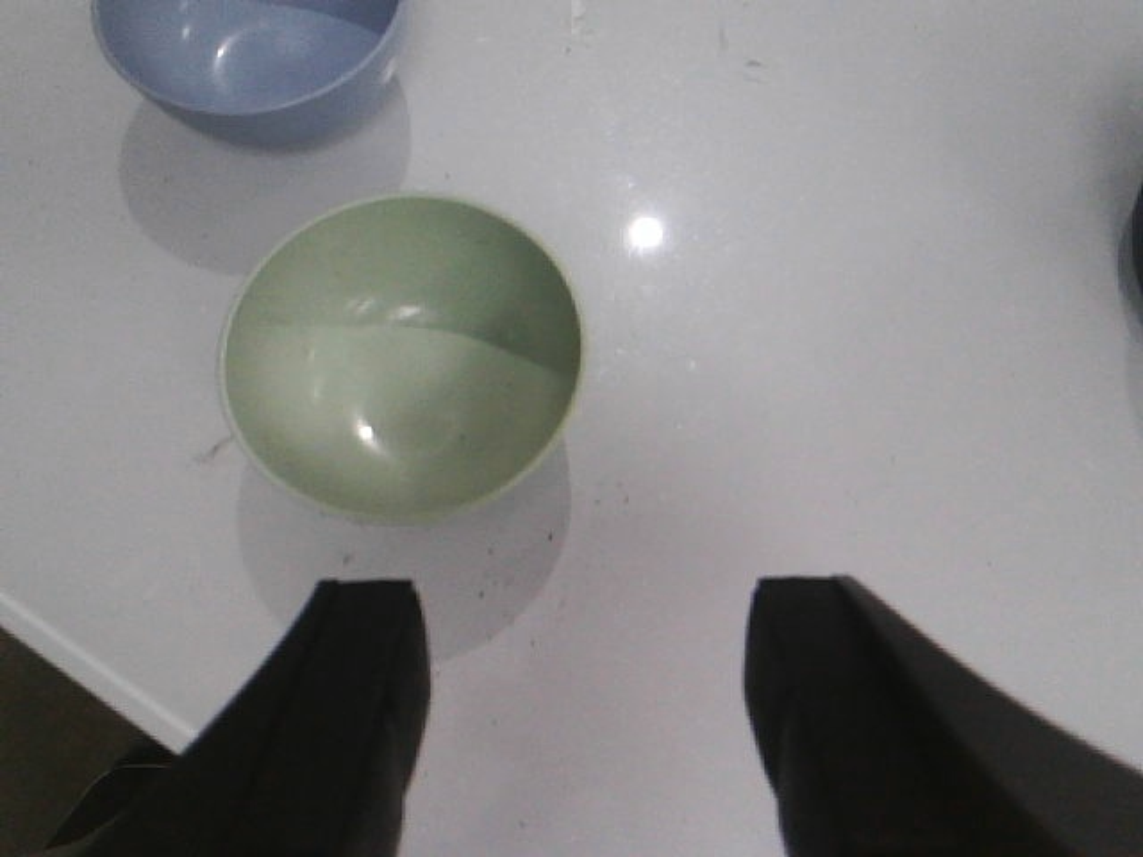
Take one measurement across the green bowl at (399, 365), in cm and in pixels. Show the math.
Actual span ≈ 13.1 cm
Edges: (220, 359), (579, 359)
Span in pixels = 579 - 220 = 359 px
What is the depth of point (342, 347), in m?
0.376
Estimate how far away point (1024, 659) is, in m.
0.341
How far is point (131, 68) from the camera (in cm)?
38.1
